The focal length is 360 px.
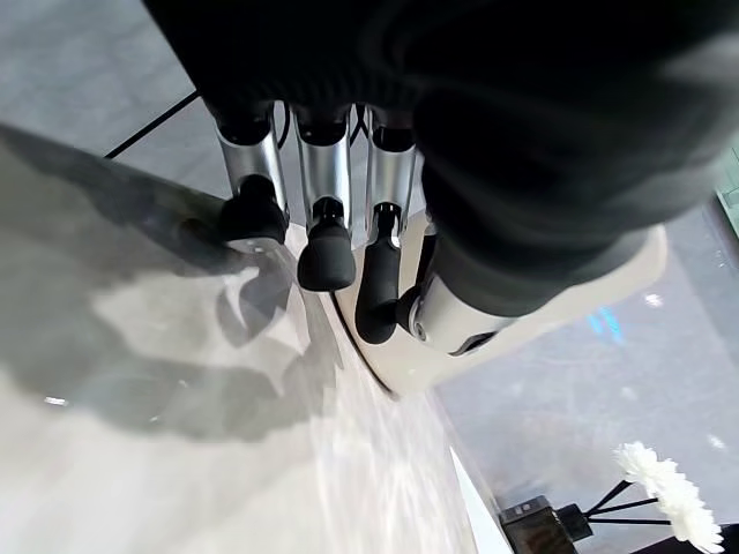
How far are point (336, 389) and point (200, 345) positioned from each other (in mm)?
63

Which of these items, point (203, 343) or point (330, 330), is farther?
point (330, 330)

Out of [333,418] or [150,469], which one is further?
[333,418]

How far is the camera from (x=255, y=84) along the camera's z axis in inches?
2.58

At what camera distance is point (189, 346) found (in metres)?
0.073

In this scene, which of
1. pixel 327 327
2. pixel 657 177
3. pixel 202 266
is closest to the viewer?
pixel 657 177

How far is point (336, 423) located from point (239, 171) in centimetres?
8.9

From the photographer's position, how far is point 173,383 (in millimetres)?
65

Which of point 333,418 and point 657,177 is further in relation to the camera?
point 333,418

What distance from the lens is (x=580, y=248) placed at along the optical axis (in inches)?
2.23

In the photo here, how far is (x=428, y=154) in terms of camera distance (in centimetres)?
5.8

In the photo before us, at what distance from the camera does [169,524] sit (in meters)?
0.050

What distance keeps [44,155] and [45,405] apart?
0.045 m

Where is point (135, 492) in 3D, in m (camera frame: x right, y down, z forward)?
(-0.032, 0.026, 0.048)

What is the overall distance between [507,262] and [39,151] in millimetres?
83

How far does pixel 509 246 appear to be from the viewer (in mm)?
60

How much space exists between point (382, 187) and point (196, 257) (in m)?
0.072

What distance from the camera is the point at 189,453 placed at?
0.059 metres

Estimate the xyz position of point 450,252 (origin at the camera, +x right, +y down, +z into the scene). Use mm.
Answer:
(15, -10, 71)

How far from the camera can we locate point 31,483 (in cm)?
3.7

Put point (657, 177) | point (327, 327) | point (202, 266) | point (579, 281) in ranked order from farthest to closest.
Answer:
1. point (327, 327)
2. point (202, 266)
3. point (579, 281)
4. point (657, 177)

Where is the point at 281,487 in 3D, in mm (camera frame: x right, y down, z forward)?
(-19, 38, 73)
